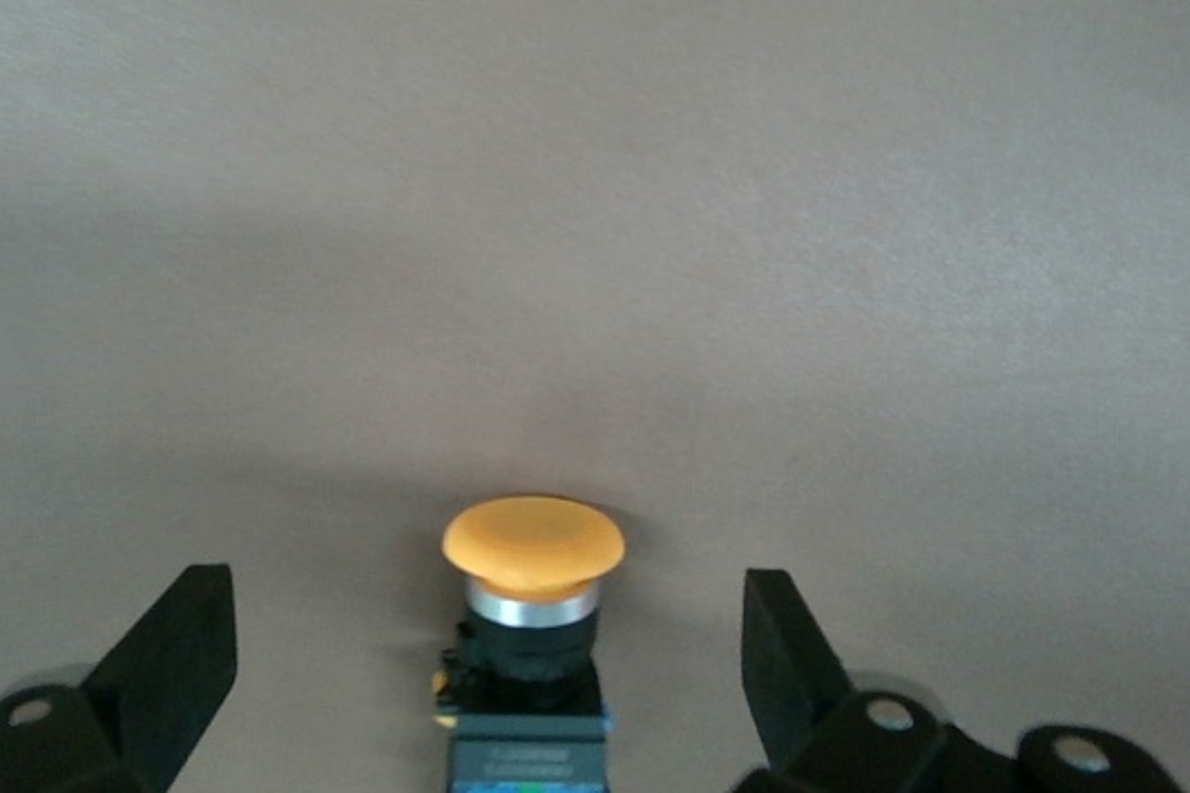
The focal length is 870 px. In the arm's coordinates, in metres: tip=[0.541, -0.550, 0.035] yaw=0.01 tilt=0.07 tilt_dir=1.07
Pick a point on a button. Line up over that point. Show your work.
Button: at (530, 637)
Going straight down, the gripper lands at: (490, 590)
Gap right in the image ≈ 0.008 m
Gap up in the image ≈ -0.010 m
Image right, in the arm's axes = (cos(yaw), sin(yaw)) = (cos(0.01), sin(0.01)) = (1.000, 0.010)
Image up, in the arm's axes = (-sin(yaw), cos(yaw)) = (-0.010, 1.000)
Move = gap right · image right + gap up · image up = 0.008 · (1.000, 0.010) + (-0.010) · (-0.010, 1.000) = (0.008, -0.010) m
Target = tip + move = (0.541, -0.550) + (0.008, -0.010) = (0.549, -0.560) m
Distance to move = √(0.008² + (-0.010)²) = 0.013 m
Lined up before moving (within 0.02 m)? 0.013 < 0.02, so yes
